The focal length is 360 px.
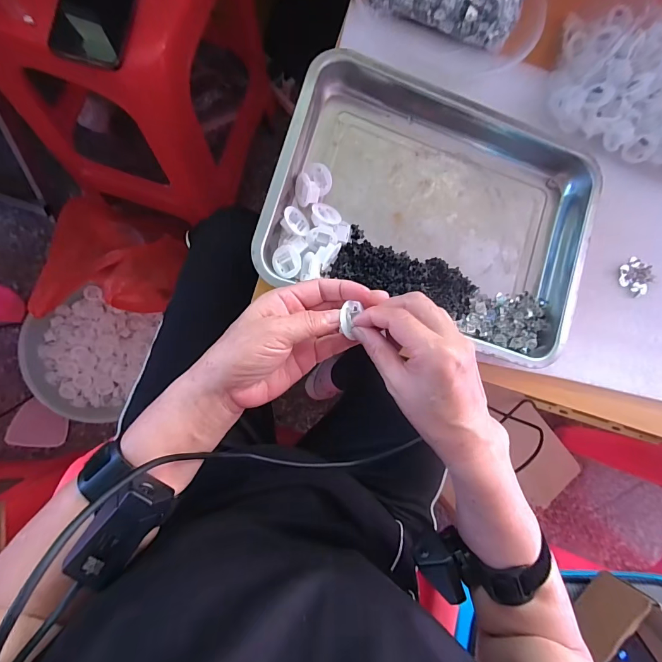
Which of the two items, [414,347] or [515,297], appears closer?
[414,347]

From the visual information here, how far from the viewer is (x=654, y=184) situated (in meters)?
0.480

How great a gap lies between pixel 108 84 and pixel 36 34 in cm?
8.3

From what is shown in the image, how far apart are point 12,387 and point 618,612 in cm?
134.9

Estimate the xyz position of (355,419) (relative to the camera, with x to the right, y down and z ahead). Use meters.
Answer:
(0.038, 0.135, 0.542)

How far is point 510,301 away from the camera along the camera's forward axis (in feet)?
1.455

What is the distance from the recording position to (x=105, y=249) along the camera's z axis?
2.653ft

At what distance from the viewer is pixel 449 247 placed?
440 millimetres

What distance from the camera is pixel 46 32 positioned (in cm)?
44.1

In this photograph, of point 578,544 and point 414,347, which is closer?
point 414,347

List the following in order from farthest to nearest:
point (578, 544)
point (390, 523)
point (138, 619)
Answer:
point (578, 544)
point (390, 523)
point (138, 619)

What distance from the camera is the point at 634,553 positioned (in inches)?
40.21

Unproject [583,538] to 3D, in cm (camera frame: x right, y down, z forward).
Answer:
(71.0, 58.4, 99.9)

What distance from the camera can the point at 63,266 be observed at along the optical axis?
2.464 feet

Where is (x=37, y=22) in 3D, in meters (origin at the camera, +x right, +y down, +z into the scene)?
(-0.365, -0.383, 0.441)

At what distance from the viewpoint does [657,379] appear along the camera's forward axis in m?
0.479

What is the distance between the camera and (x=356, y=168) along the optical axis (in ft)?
1.392

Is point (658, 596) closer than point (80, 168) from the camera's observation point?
Yes

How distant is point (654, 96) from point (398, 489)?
59.2 cm

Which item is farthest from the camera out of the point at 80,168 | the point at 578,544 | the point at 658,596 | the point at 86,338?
the point at 578,544

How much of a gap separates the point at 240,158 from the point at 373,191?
453 mm

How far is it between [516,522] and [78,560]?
31.7 centimetres

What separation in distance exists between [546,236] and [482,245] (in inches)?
3.36
